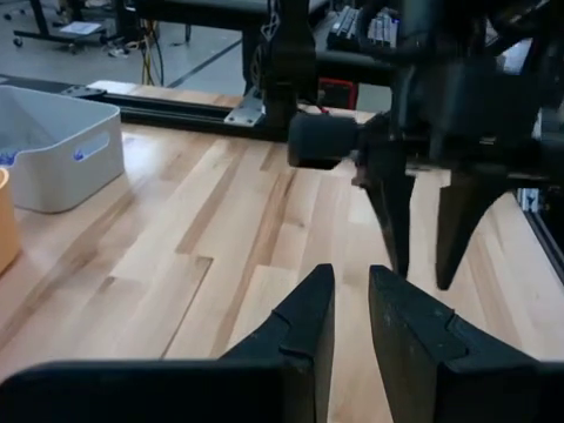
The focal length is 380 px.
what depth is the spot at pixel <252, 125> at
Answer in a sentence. Its depth is about 61.1 centimeters.
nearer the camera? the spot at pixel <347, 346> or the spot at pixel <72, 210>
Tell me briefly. the spot at pixel <347, 346>
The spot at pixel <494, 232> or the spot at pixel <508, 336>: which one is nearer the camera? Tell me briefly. The spot at pixel <508, 336>, by the look of it.
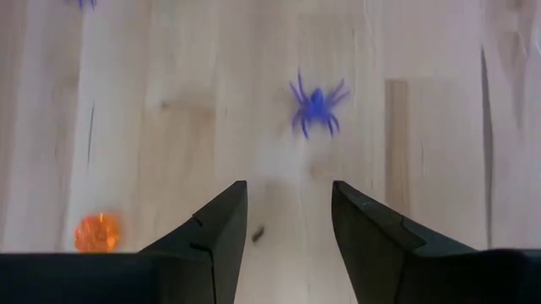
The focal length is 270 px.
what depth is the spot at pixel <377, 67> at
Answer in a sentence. Its depth is about 13.7 centimeters.
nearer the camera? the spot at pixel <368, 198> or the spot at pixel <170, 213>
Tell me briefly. the spot at pixel <368, 198>
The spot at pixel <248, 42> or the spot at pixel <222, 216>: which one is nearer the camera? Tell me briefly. The spot at pixel <222, 216>, by the look of it.
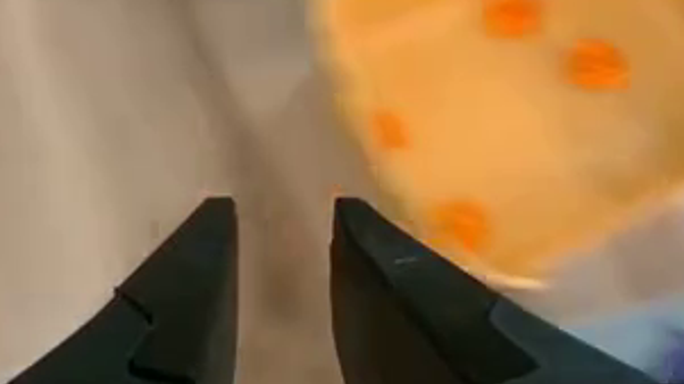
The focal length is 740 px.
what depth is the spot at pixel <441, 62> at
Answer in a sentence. Its depth is about 35.7 centimeters.
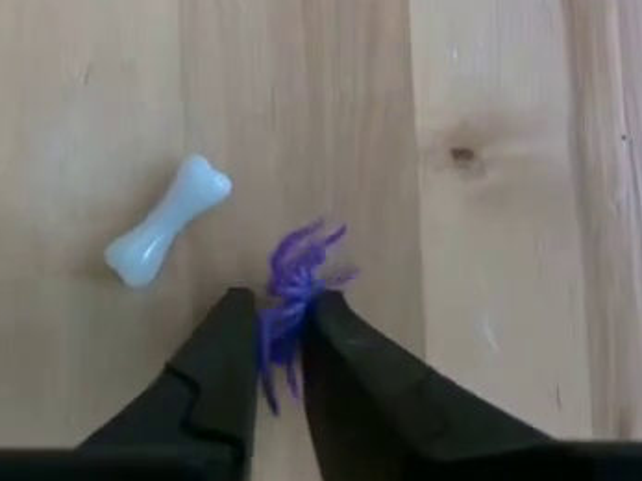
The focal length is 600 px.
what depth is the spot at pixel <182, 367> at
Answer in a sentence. Its depth is about 7.4 centimeters.
